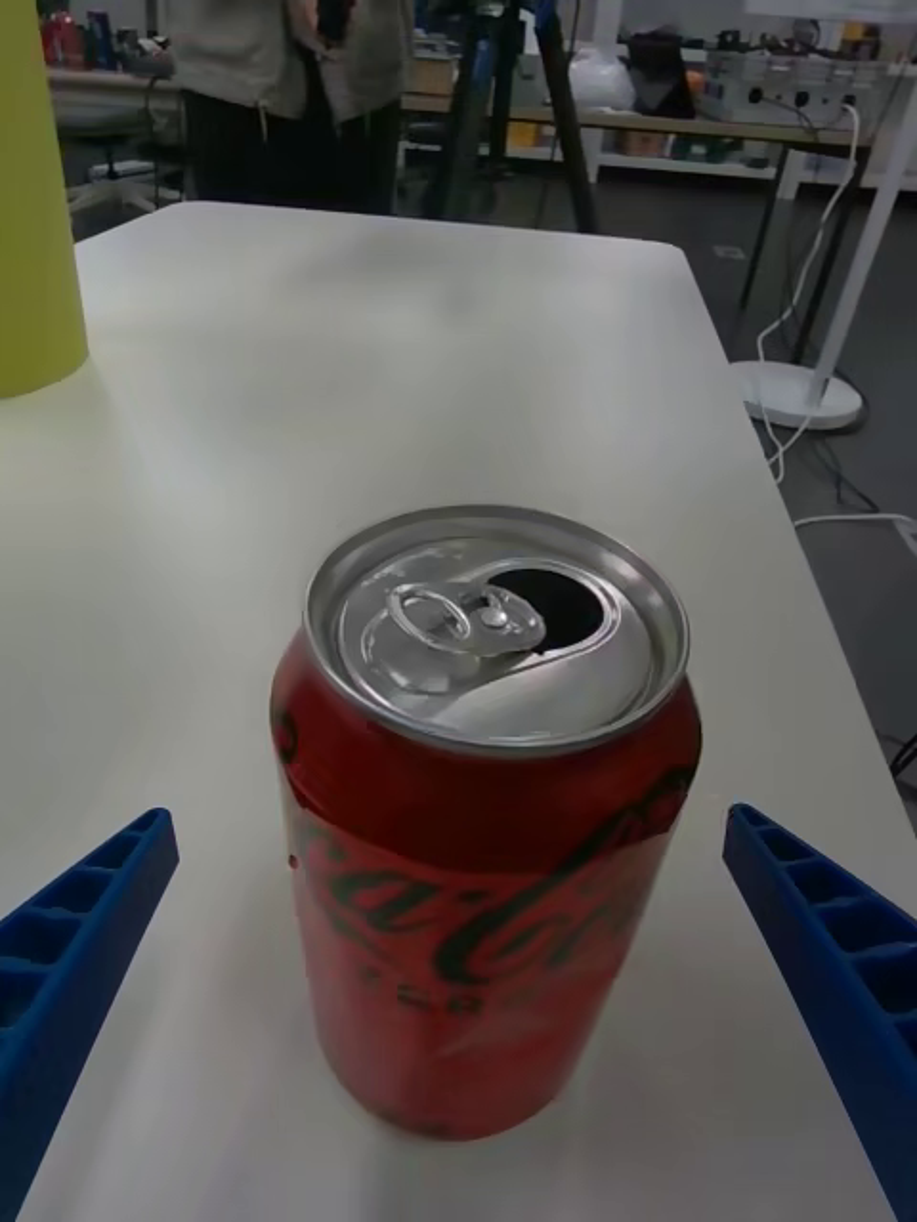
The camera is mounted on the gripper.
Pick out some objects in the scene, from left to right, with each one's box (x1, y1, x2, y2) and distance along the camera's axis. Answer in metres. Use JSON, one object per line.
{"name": "white stand", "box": [67, 162, 180, 216], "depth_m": 3.018}
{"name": "red soda can", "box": [271, 506, 701, 1140], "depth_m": 0.099}
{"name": "black tripod", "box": [424, 0, 598, 233], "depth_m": 1.247}
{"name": "white plastic bag", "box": [569, 48, 636, 111], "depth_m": 2.321}
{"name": "white stand", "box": [734, 86, 917, 430], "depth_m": 2.505}
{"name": "white cable", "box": [757, 103, 862, 485], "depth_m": 2.254}

